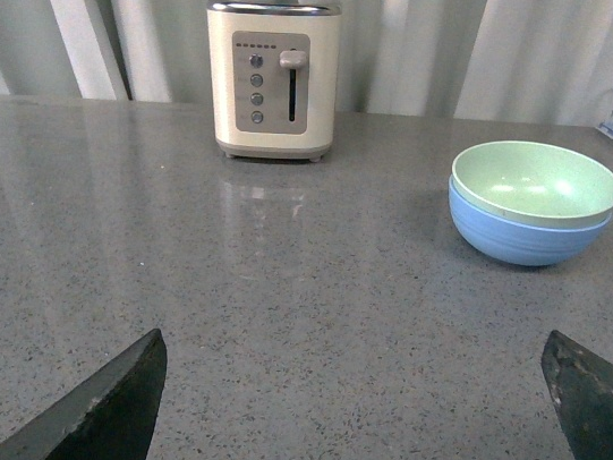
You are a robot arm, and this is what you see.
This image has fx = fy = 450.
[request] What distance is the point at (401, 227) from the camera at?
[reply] The point at (401, 227) sits about 44.8 cm away.
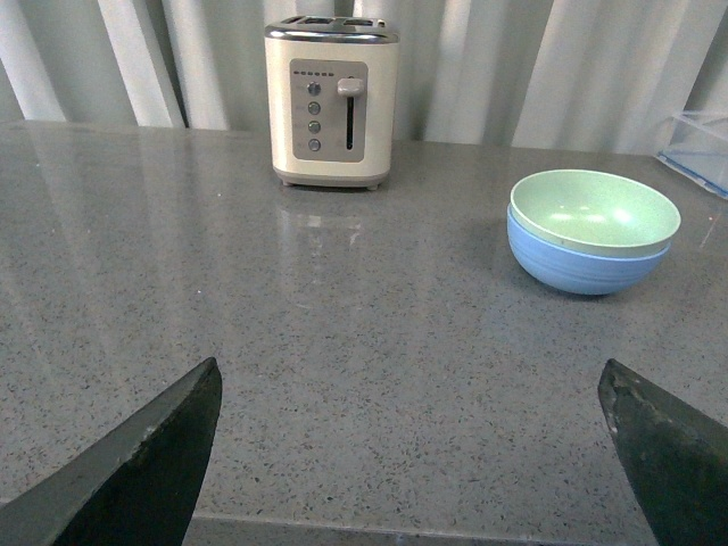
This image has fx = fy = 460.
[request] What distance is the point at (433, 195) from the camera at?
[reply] The point at (433, 195) sits about 58.5 cm away.
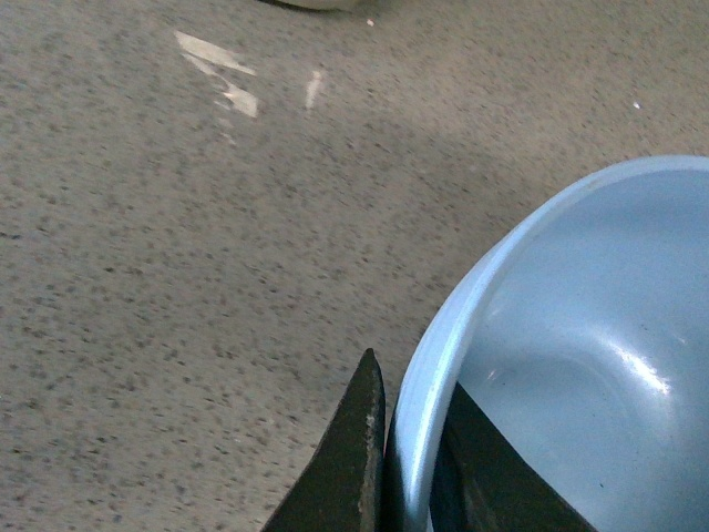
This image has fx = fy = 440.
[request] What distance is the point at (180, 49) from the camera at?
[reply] The point at (180, 49) sits about 22.0 cm away.
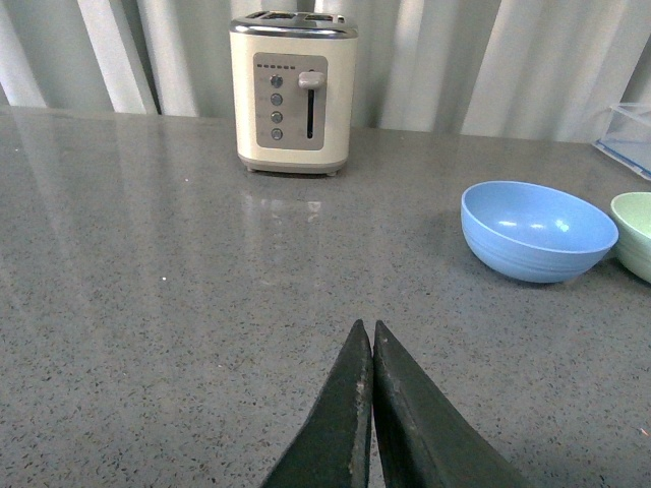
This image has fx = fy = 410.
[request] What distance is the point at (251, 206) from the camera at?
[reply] The point at (251, 206) sits about 47.4 cm away.
